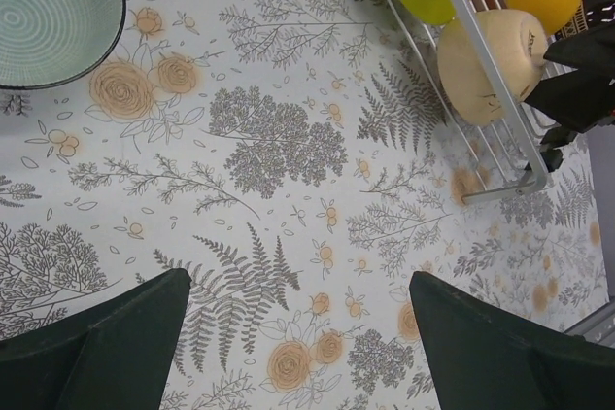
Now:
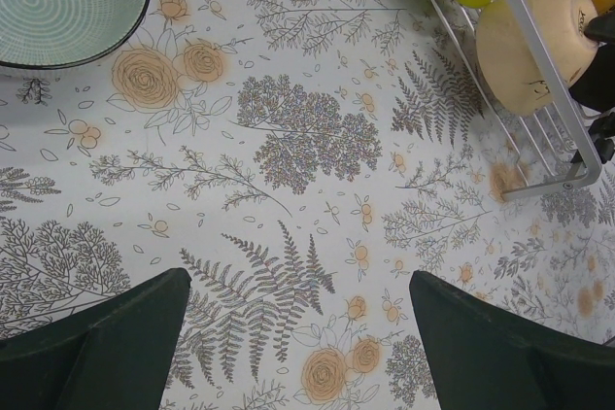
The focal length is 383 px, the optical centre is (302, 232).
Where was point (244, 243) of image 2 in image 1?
[214, 244]
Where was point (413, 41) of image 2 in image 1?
[379, 53]
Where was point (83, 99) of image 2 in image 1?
[62, 110]
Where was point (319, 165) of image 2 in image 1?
[286, 171]
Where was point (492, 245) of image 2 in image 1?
[451, 245]
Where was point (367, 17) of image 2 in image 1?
[336, 31]
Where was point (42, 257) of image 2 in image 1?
[23, 258]
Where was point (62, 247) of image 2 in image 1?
[42, 248]
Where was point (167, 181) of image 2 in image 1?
[142, 186]
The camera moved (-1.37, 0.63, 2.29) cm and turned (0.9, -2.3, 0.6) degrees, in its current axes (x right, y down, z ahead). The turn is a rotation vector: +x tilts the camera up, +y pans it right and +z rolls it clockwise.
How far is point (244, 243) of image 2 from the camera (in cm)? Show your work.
In image 1: (214, 244)
Lens distortion: small
Without the rotation = (214, 244) rotated by (-0.9, 2.3, -0.6) degrees = (230, 251)
Shift in x = 230 - 244 = -14 px
Pixels from centre = 230 - 302 = -72 px
Depth = (focal length · move right - pixels from centre · move ahead) / shift = (383 · (-1.37) - (-72) · 2.29) / (-14) = (-524.71 - (-164.88)) / (-14) = -359.83 / (-14) = 25.7 cm
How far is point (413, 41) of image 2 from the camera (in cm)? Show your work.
In image 1: (379, 53)
Lens distortion: small
Without the rotation = (379, 53) rotated by (-0.9, 2.3, -0.6) degrees = (393, 58)
Shift in x = 393 - 413 = -20 px
Pixels from centre = 393 - 302 = 91 px
Depth = (focal length · move right - pixels from centre · move ahead) / shift = (383 · (-1.37) - 91 · 2.29) / (-20) = (-524.71 - 208.39) / (-20) = -733.1 / (-20) = 36.7 cm
